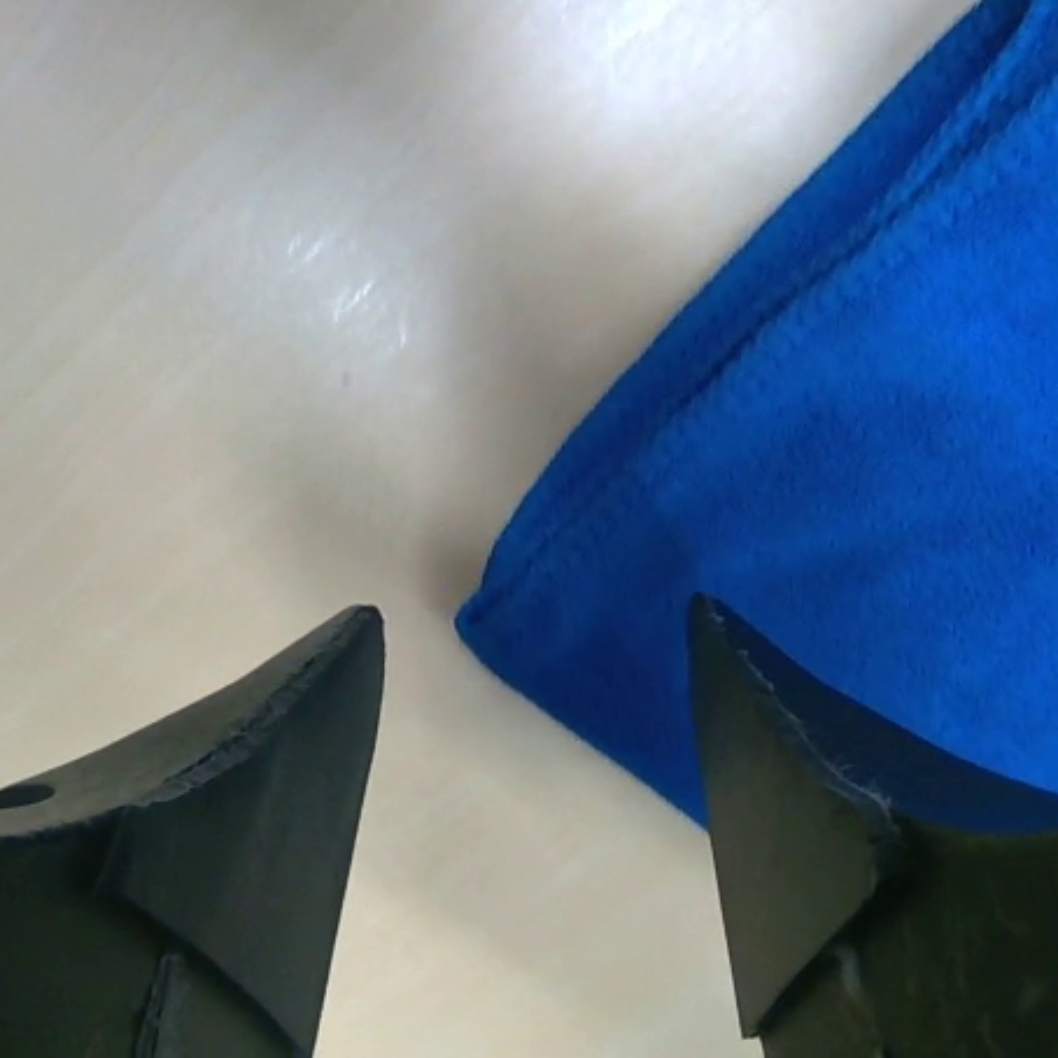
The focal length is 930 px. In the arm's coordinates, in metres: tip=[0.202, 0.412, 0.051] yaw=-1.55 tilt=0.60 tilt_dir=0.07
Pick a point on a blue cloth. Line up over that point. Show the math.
Blue cloth: at (972, 434)
Going straight down, the gripper lands at: (534, 581)
Gap right in the picture ≈ 0.073 m
Gap up in the picture ≈ 0.027 m
Picture right, in the arm's axes = (cos(yaw), sin(yaw)) = (cos(-1.55), sin(-1.55)) = (0.021, -1.000)
Picture up, in the arm's axes = (-sin(yaw), cos(yaw)) = (1.000, 0.021)
Move = gap right × picture right + gap up × picture up = 0.073 × (0.021, -1.000) + 0.027 × (1.000, 0.021) = (0.029, -0.072) m
Target = tip + move = (0.202, 0.412) + (0.029, -0.072) = (0.231, 0.340) m
Length of the move = √(0.029² + (-0.072)²) = 0.078 m
Lined up before moving (within 0.02 m)? 0.078 ≥ 0.02, so no
